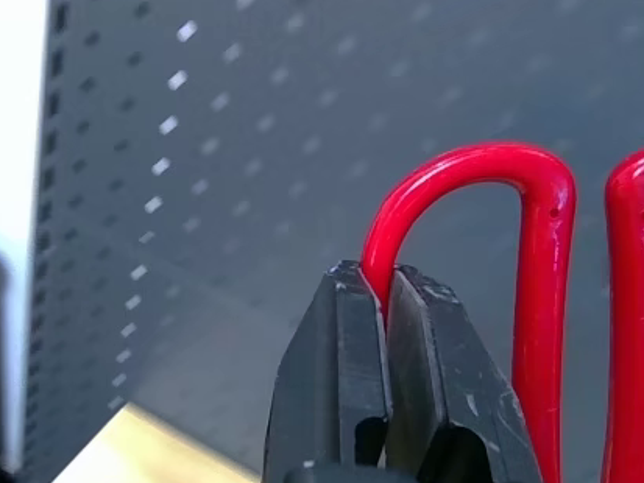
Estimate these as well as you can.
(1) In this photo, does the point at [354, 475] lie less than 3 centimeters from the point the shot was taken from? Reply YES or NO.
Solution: NO.
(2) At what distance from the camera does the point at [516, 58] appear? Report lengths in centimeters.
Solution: 22.7 centimeters.
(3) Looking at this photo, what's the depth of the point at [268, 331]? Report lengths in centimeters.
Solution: 33.6 centimeters.
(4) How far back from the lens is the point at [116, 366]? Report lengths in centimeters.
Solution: 39.7 centimeters.
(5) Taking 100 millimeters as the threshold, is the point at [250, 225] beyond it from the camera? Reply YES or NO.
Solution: YES.
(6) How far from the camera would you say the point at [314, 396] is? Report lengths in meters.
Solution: 0.076 meters.
